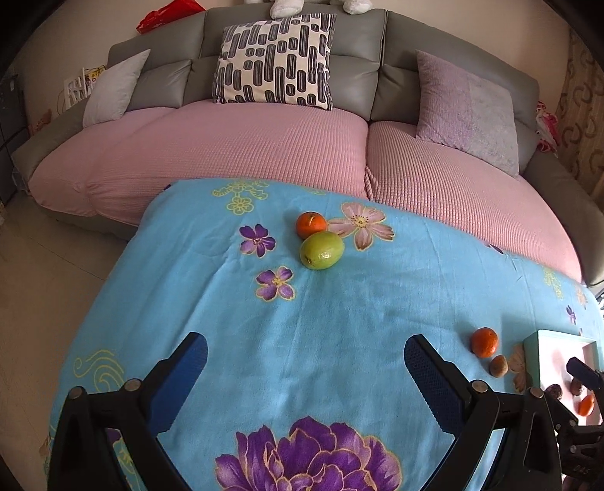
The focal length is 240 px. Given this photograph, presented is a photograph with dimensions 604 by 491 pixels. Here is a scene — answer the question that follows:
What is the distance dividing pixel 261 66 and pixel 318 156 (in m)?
0.42

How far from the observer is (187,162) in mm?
426

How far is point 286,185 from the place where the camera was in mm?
351

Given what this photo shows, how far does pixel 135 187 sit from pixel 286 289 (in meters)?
0.47

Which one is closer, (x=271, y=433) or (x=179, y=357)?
(x=179, y=357)

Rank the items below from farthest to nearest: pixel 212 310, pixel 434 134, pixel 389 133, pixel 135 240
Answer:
pixel 389 133
pixel 434 134
pixel 135 240
pixel 212 310

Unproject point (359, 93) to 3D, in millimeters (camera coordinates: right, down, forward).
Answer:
(200, -546, 708)

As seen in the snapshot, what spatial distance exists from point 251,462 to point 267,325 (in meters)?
0.13

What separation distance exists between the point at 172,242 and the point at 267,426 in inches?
8.87

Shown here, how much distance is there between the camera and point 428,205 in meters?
0.39

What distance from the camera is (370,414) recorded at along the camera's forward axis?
0.16 meters

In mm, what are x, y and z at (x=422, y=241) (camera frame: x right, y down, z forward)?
(164, -8, 296)

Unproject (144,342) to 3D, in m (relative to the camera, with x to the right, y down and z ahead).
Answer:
(-0.151, 0.089, 0.176)

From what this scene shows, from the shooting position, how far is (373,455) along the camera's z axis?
132mm

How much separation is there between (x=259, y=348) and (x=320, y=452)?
0.11 meters

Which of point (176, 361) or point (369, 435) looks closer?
point (176, 361)

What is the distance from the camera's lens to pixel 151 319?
0.19 m

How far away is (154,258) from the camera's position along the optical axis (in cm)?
23.9

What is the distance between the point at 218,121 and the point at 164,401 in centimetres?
63.0

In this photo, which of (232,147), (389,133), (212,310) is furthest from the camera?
(389,133)

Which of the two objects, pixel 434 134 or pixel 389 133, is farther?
pixel 389 133

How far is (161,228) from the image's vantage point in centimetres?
27.1

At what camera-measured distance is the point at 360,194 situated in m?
0.42
